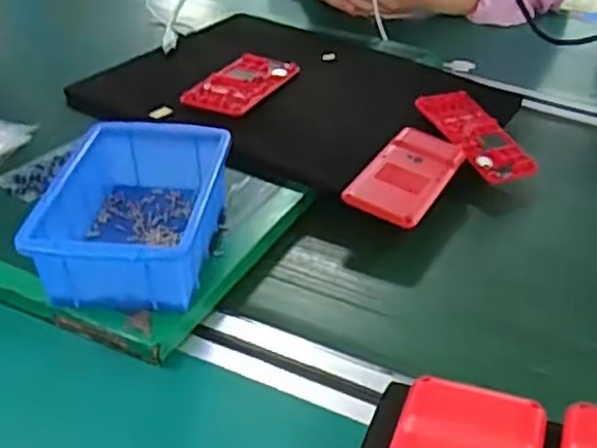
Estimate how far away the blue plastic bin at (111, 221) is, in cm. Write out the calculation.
Edges: (17, 231), (218, 231)
Real span ≈ 13.2 cm
Span in pixels = 218 - 17 = 201 px
Focal length ≈ 700 px
Depth = focal length × real span / span in pixels = 700 × 13.2 / 201 = 46.0 cm
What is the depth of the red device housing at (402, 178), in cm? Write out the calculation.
Edges: (433, 136), (373, 216)
Real span ≈ 8.0 cm
Span in pixels = √((433 - 373)² + (216 - 136)²) = 100 px
Depth = focal length × real span / span in pixels = 700 × 8.0 / 100 = 56.0 cm
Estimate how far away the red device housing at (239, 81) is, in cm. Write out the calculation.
Edges: (180, 102), (299, 68)
Real span ≈ 11.5 cm
Span in pixels = √((299 - 180)² + (102 - 68)²) = 124 px
Depth = focal length × real span / span in pixels = 700 × 11.5 / 124 = 64.9 cm
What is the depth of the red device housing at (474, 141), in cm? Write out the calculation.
Edges: (435, 93), (518, 180)
Real span ≈ 10.6 cm
Span in pixels = √((518 - 435)² + (180 - 93)²) = 120 px
Depth = focal length × real span / span in pixels = 700 × 10.6 / 120 = 61.8 cm
